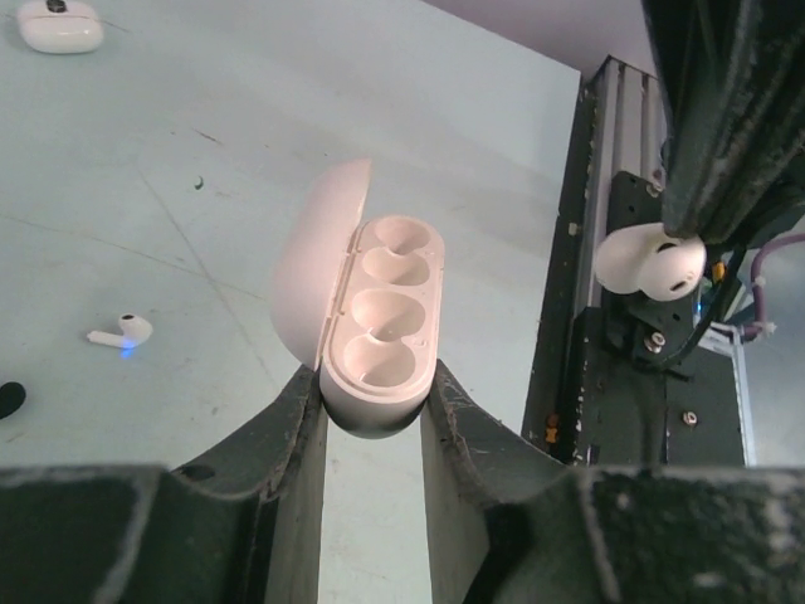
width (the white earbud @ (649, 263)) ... 0.018 m
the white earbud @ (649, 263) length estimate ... 0.026 m
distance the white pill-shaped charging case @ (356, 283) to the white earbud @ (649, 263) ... 0.071 m
